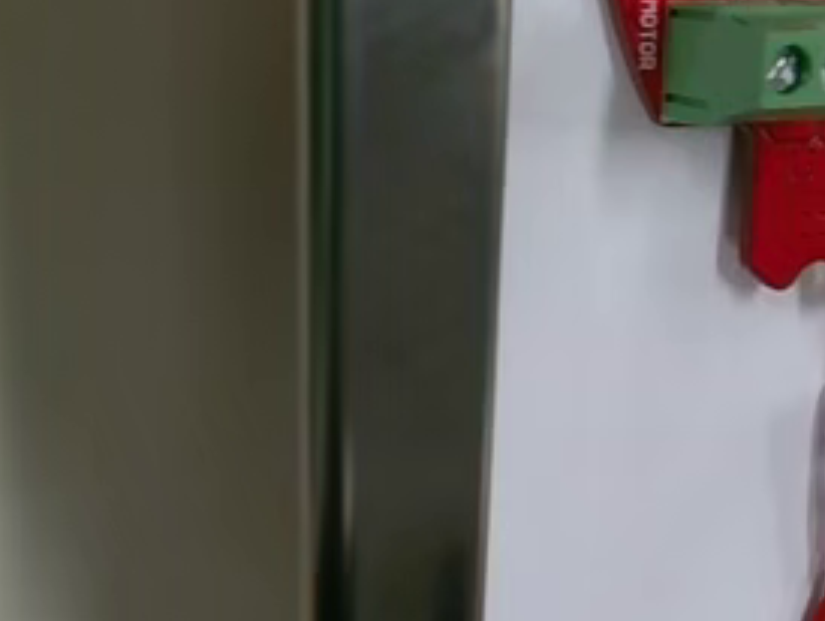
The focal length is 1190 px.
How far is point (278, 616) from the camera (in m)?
0.135
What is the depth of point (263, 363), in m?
0.125
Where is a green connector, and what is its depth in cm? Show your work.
Position in the image: (715, 61)
Opposite edges: (789, 0), (795, 114)
Size in pixels = √((795 - 789)² + (114 - 0)²) = 114 px
Real size ≈ 1.3 cm
Depth = focal length · real size / size in pixels = 1190 · 1.3 / 114 = 13.6 cm
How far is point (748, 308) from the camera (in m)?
0.150
